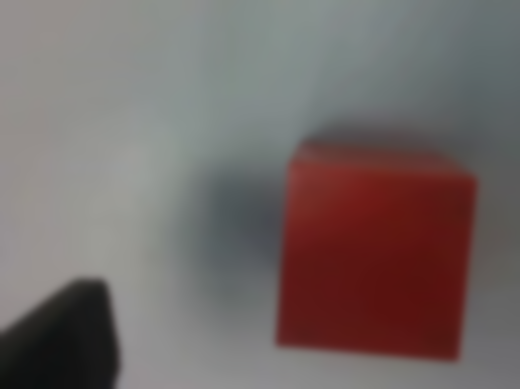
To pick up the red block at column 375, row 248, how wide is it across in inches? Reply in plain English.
The span of the red block at column 375, row 248 from edge to edge is 1.6 inches.
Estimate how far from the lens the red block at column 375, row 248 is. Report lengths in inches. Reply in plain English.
The red block at column 375, row 248 is at a depth of 5.2 inches.
